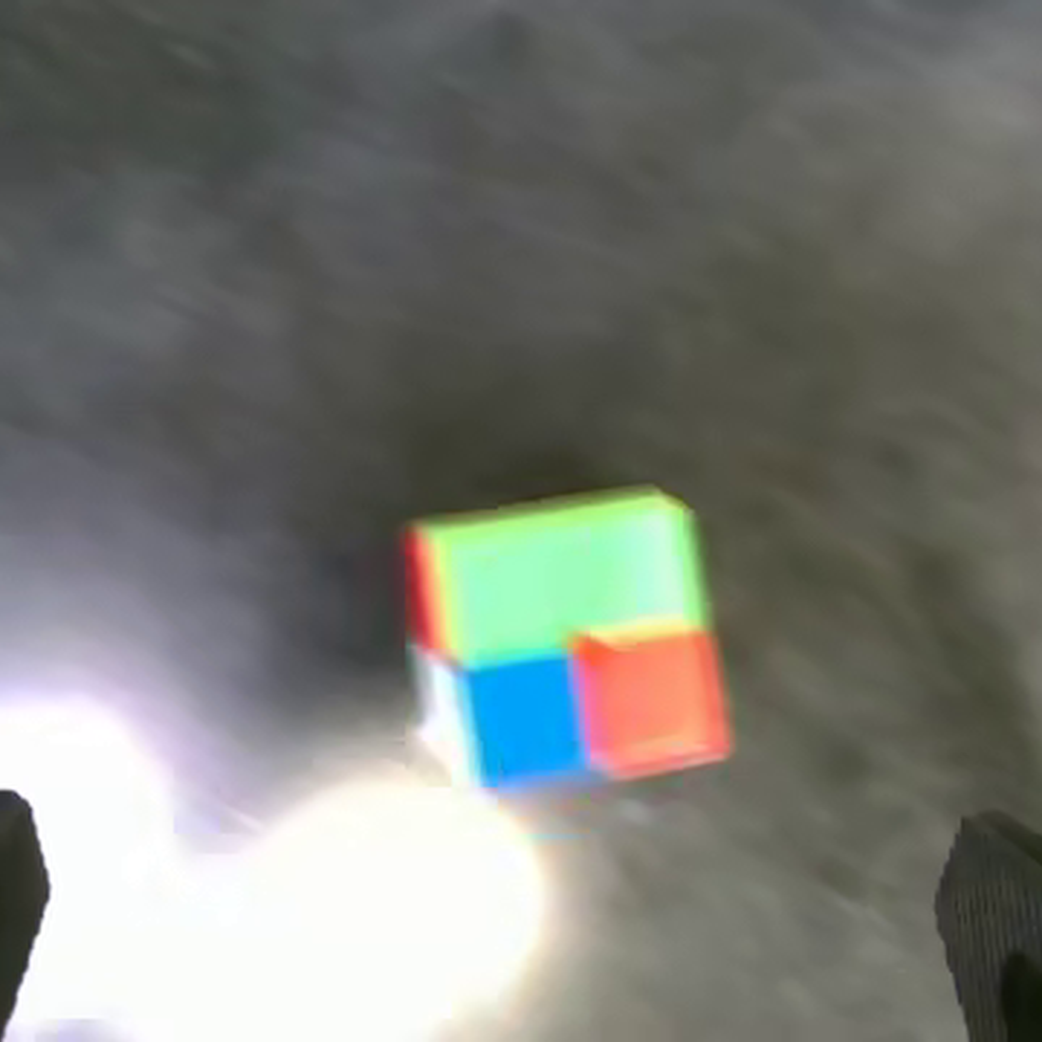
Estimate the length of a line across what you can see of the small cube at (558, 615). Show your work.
Actual size ≈ 5.5 cm
Edge pixels: (542, 504), (583, 773)
Size in pixels = √((583 − 542)² + (773 − 504)²) = 272 px
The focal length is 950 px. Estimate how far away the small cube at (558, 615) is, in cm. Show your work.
Depth = focal length × actual size / size in pixels = 950 × 5.5 / 272 = 19.2 cm
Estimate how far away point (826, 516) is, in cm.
25.0
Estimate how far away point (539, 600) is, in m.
0.190
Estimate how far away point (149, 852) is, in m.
0.220
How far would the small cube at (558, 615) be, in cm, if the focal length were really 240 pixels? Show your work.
Depth = focal length × actual size / size in pixels = 240 × 5.5 / 272 = 4.9 cm
